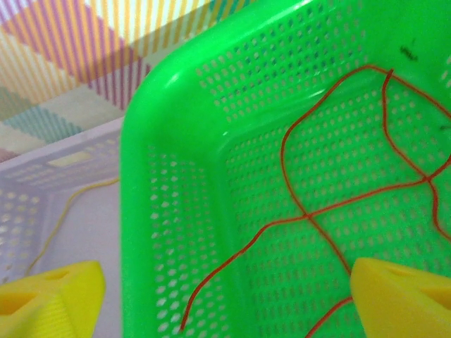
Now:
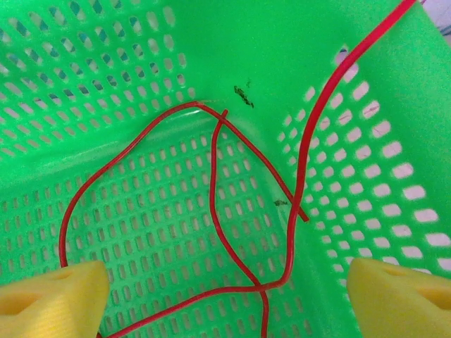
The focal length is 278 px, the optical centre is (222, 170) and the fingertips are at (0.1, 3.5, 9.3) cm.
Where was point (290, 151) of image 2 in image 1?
out of view
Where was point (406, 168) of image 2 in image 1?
out of view
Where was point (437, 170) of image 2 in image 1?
out of view
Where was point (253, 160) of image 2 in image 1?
[417, 100]
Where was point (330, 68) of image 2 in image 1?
out of view
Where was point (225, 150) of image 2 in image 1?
[393, 97]
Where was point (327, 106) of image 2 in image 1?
out of view
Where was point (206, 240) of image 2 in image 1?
[381, 157]
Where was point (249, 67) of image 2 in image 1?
[414, 28]
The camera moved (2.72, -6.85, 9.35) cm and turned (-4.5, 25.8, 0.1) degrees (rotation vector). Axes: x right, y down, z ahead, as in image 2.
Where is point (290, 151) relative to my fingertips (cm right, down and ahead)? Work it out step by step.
Same point in image 1: out of view, so can't triangulate
Depth by eye: about 14.7 cm
Right of the camera = (x - centre x) * depth / focal length = (290 - 222) * 14.7 / 278 = 3.6 cm
Down from the camera = (y - centre y) * depth / focal length = (151 - 170) * 14.7 / 278 = -1.0 cm
Offset = (right, down, depth) - fingertips = (3.6, -1.0, 14.7) - (0.1, 3.5, 9.3) = (3.5, -4.5, 5.4) cm
If I closed now, would that point be between the fingertips? no
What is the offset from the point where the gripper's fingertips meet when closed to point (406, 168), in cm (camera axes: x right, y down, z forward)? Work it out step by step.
Same point in image 1: out of view, so can't triangulate
Depth by eye: about 8.3 cm
Right of the camera = (x - centre x) * depth / focal length = (406 - 222) * 8.3 / 278 = 5.5 cm
Down from the camera = (y - centre y) * depth / focal length = (168 - 170) * 8.3 / 278 = -0.1 cm
Offset = (right, down, depth) - fingertips = (5.5, -0.1, 8.3) - (0.1, 3.5, 9.3) = (5.4, -3.6, -1.0) cm
If I closed now, would that point be between the fingertips? no
